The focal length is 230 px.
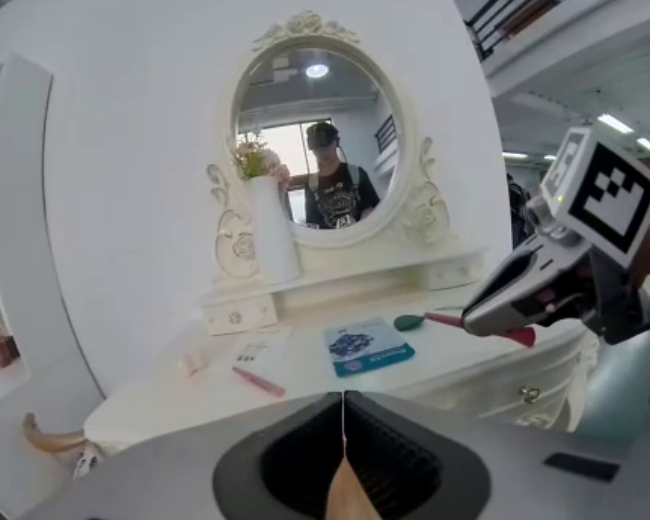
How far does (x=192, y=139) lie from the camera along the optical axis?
1.798 feet

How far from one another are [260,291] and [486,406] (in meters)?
0.476

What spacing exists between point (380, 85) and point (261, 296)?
68.2 centimetres

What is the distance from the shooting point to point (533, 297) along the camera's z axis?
0.132m

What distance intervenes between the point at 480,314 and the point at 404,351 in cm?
15.5

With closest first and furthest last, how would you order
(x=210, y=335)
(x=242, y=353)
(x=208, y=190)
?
(x=242, y=353)
(x=210, y=335)
(x=208, y=190)

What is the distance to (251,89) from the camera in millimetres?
555

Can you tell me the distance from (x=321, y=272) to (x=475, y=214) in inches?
20.70

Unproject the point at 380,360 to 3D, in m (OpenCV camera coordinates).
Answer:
(0.076, 0.139, 0.287)

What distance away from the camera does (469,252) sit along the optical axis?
20.37 inches

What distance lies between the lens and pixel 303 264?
60.7 centimetres

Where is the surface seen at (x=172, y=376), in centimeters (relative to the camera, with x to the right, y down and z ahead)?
(-27.2, 19.6, 33.1)

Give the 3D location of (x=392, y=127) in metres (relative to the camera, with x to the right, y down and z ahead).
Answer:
(0.192, -0.395, 0.614)

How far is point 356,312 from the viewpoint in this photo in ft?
1.589

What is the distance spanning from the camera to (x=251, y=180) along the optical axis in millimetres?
478

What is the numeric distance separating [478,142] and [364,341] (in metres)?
0.749

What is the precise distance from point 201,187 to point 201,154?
89mm

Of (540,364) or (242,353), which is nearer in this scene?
(540,364)

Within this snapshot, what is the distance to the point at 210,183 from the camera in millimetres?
562

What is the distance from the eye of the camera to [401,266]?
51.2 centimetres

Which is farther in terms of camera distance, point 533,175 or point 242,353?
point 533,175

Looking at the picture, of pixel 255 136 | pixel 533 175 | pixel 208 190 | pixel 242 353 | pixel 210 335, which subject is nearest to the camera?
pixel 242 353

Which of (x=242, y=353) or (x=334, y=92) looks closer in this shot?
(x=242, y=353)
